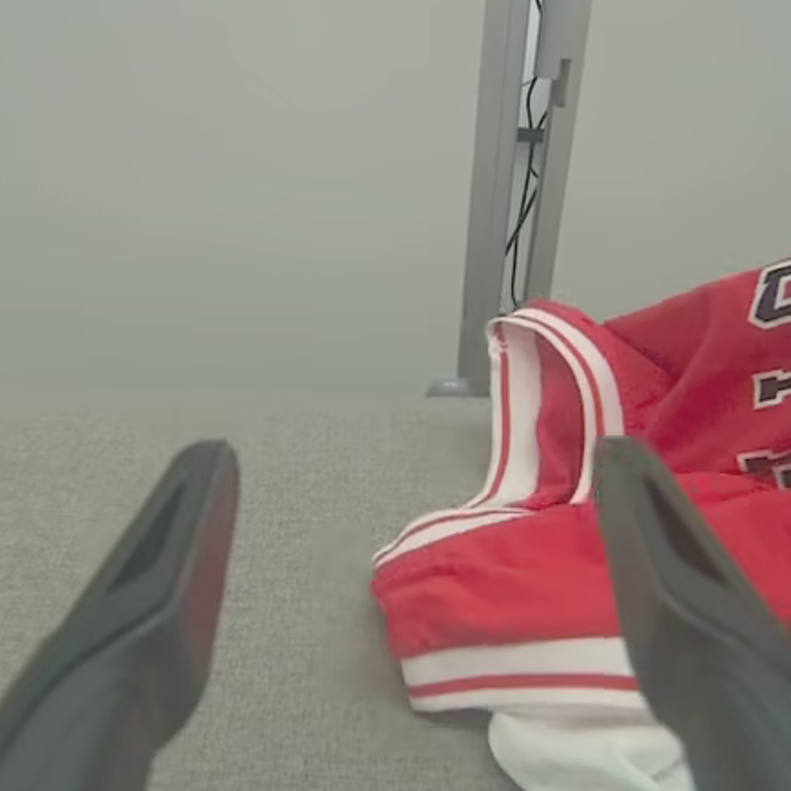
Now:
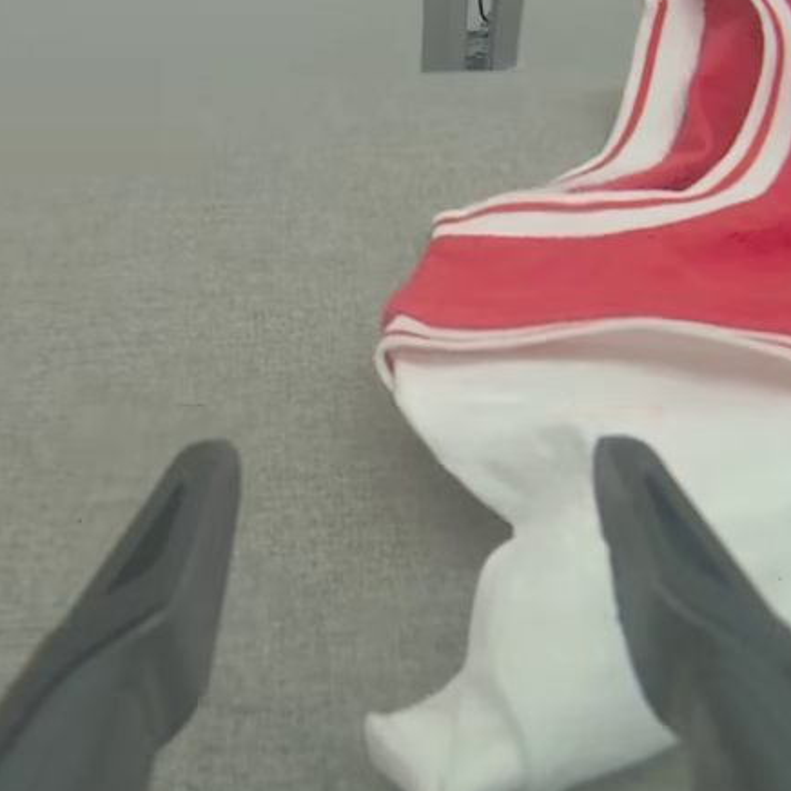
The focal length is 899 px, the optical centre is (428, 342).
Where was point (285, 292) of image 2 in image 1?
[340, 599]
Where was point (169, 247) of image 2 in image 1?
[251, 551]
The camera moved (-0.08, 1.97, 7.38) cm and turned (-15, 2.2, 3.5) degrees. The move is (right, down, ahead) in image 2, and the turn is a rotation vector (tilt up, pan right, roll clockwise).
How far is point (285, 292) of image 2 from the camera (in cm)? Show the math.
Same point in image 1: (340, 599)
Lens distortion: small
Without the rotation = (340, 599) rotated by (15, -2.2, -3.5) degrees = (317, 363)
Shift in y = 363 − 292 = 71 px
Pixels from centre = 363 − 342 = 21 px
Depth = (focal length × move down − pixels from centre × move ahead) ÷ shift = (899 × 1.97 − 21 × 7.38) ÷ 71 = (1771.03 − 154.98) ÷ 71 = 1616.05 ÷ 71 = 22.8 cm
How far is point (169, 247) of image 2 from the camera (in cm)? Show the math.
Same point in image 1: (251, 551)
Lens distortion: small
Without the rotation = (251, 551) rotated by (15, -2.2, -3.5) degrees = (226, 324)
Shift in y = 324 − 247 = 77 px
Pixels from centre = 324 − 342 = -18 px
Depth = (focal length × move down − pixels from centre × move ahead) ÷ shift = (899 × 1.97 − (-18) × 7.38) ÷ 77 = (1771.03 − (-132.84)) ÷ 77 = 1903.87 ÷ 77 = 24.7 cm
